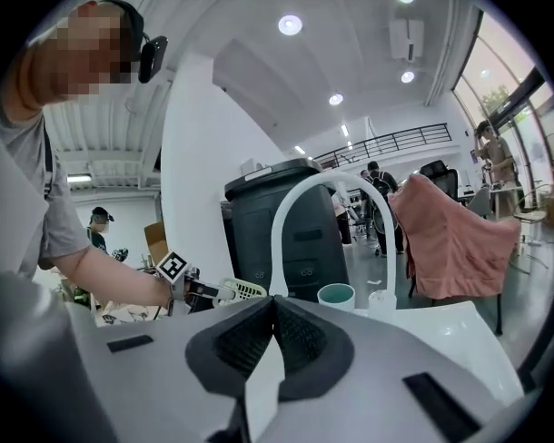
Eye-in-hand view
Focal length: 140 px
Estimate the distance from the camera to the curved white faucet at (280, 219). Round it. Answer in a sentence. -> From the lens, the curved white faucet at (280, 219) is about 0.2 m away.
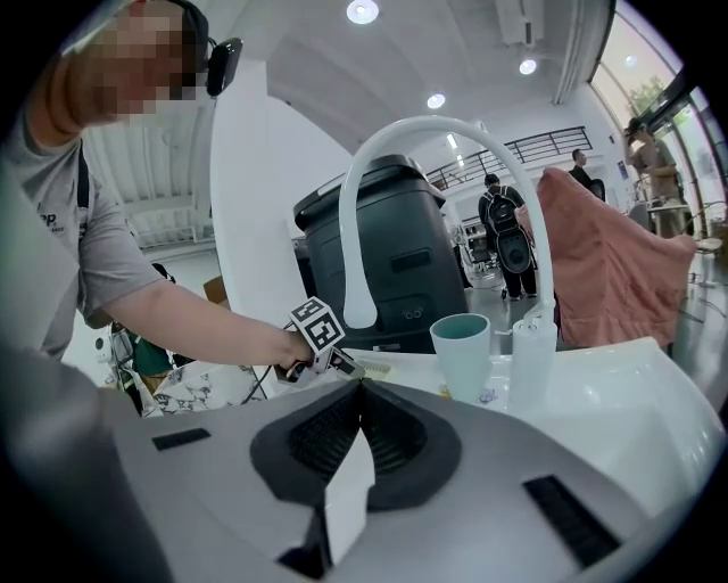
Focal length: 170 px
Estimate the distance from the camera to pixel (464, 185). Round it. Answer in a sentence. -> From the lens, pixel (464, 185) is about 4.3 m away.
